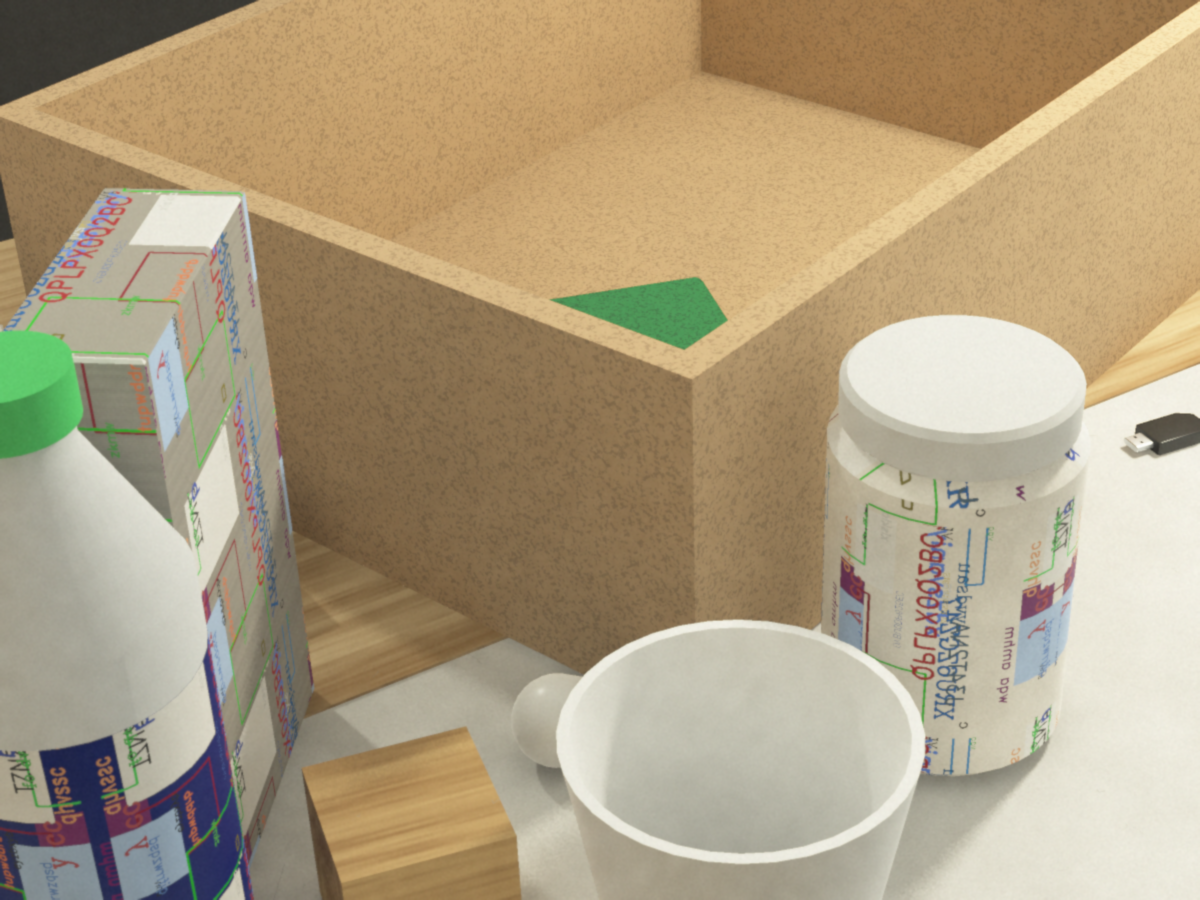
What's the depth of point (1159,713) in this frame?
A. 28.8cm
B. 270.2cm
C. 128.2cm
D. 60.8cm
D.
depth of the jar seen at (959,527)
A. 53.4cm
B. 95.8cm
A.
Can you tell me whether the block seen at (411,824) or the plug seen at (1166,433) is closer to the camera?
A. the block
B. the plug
A.
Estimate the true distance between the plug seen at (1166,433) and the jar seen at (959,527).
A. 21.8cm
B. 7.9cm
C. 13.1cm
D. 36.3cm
A.
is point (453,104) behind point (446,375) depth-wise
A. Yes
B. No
A.
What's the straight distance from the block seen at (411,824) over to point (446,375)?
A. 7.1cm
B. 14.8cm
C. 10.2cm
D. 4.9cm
B.
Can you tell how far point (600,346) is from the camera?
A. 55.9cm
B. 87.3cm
A.
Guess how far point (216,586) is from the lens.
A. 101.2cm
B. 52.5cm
B.
